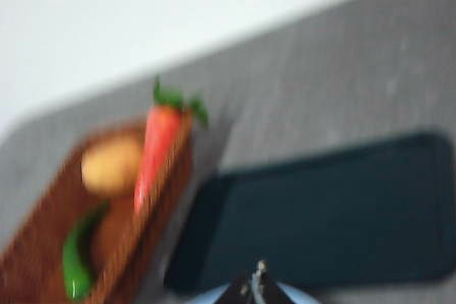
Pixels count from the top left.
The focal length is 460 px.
claw tip to the pepper at [79, 255] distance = 15.8 inches.
end effector lateral offset to the dark tray at [327, 212] = Right: 2.6 inches.
fingers to the dark tray at [327, 212] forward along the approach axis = 10.3 inches.
